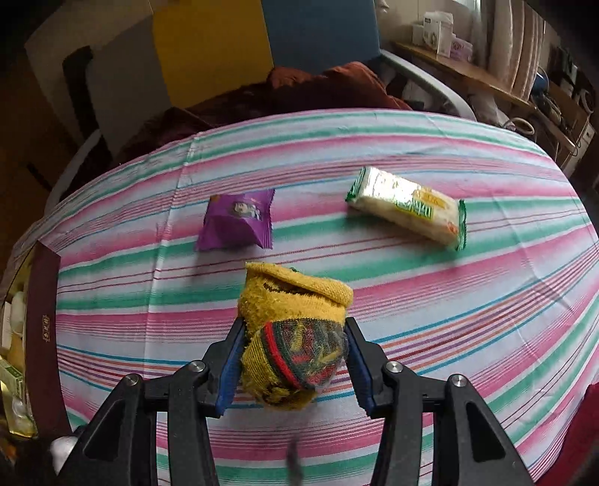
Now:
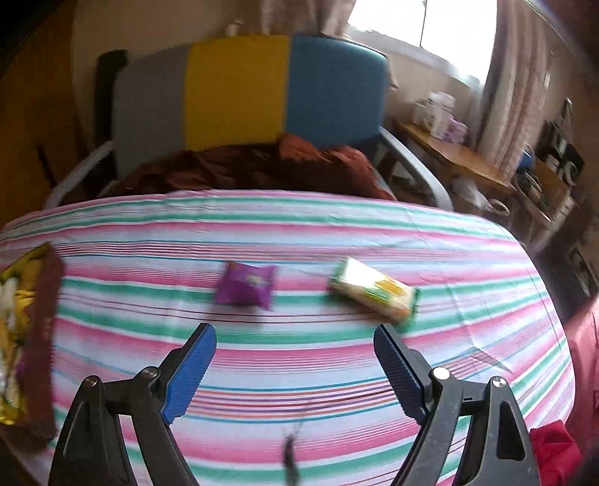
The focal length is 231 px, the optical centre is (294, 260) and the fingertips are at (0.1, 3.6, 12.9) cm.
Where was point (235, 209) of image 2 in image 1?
[221, 143]
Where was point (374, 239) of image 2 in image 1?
[395, 148]
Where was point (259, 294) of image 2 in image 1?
[255, 228]
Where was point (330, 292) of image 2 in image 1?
[349, 213]
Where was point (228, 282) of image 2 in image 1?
[213, 220]
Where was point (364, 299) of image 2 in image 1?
[397, 217]
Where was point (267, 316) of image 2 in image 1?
[269, 256]
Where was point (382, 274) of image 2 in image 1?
[415, 184]
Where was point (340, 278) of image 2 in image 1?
[360, 193]
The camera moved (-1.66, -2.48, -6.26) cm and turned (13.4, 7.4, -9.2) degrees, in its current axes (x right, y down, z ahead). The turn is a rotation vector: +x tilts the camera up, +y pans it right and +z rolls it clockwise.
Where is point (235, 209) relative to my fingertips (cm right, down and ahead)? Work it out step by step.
Same point in image 1: (221, 143)
Lens distortion: too large to triangulate
Depth by eye: about 33.5 cm
Right of the camera: about -8.9 cm
Down from the camera: about -7.8 cm
Offset = (right, down, depth) - fingertips = (-8.9, -7.8, 33.5) - (0.1, 3.6, 12.9) = (-9.0, -11.4, 20.6) cm
Between the fingers? no
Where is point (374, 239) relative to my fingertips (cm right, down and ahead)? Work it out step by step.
Same point in image 1: (395, 148)
Lens distortion: too large to triangulate
Depth by eye: about 32.2 cm
Right of the camera: about 11.7 cm
Down from the camera: about -3.1 cm
Offset = (right, down, depth) - fingertips = (11.7, -3.1, 32.2) - (0.1, 3.6, 12.9) = (11.6, -6.7, 19.3) cm
Between the fingers? no
